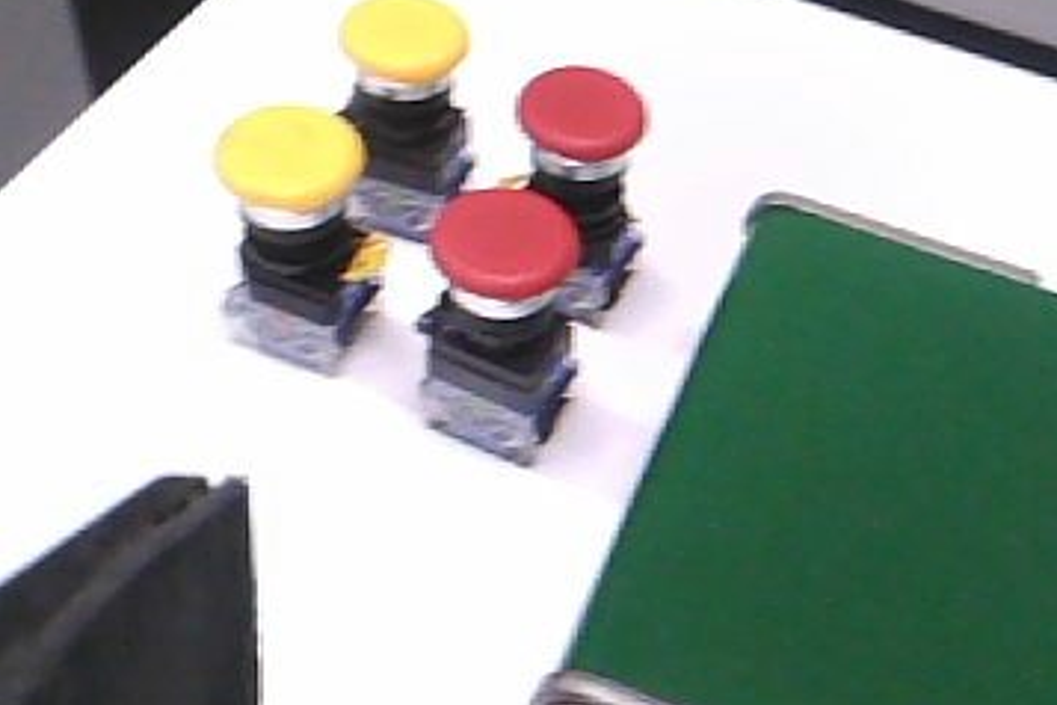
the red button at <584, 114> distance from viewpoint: 41.3 cm.
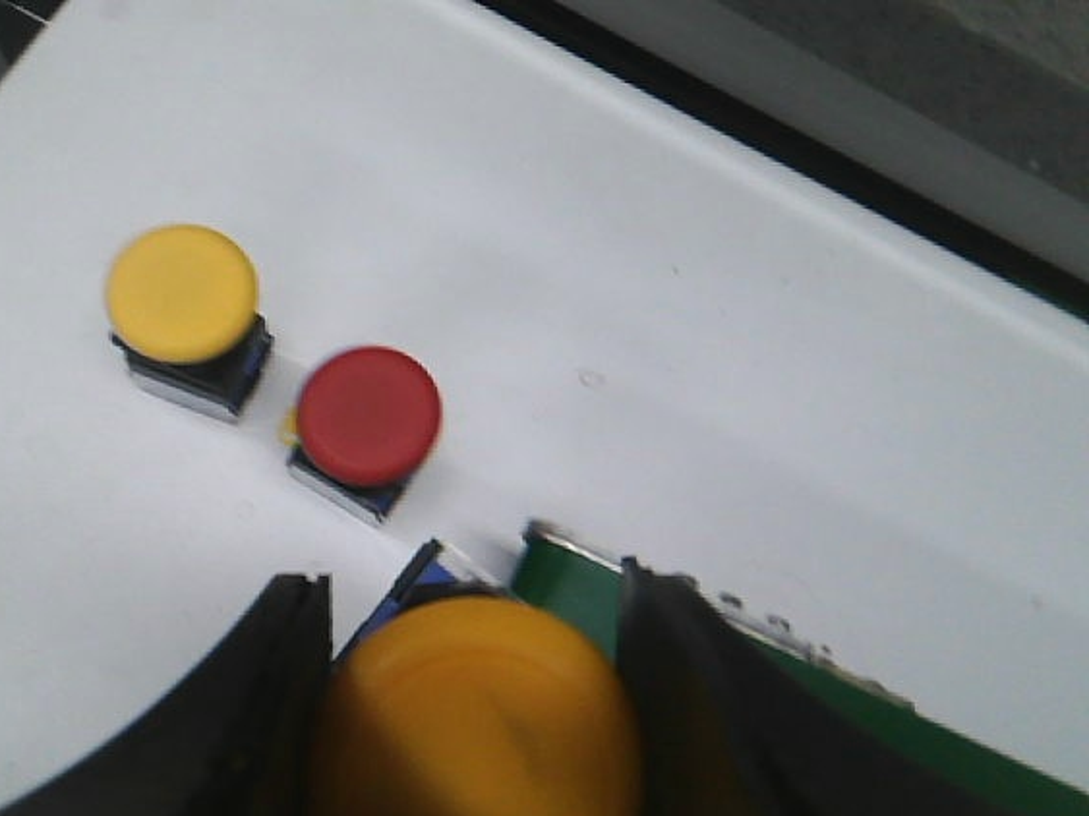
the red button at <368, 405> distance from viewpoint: 25.1 cm.
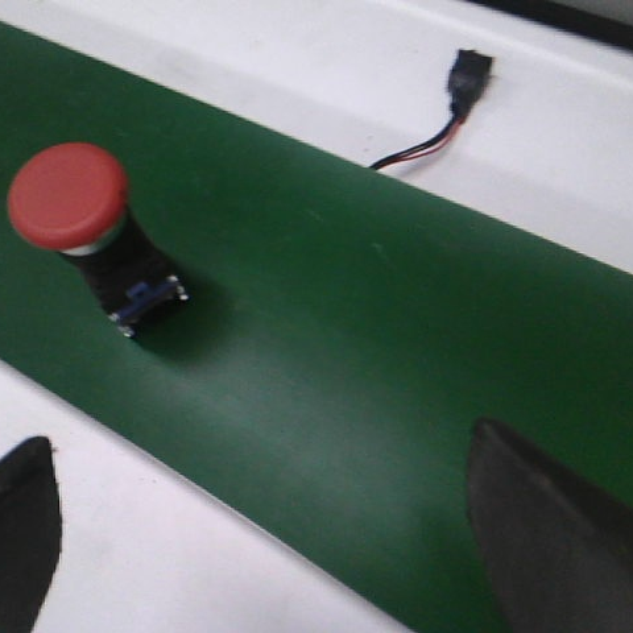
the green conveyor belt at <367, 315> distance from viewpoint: 24.9 cm.
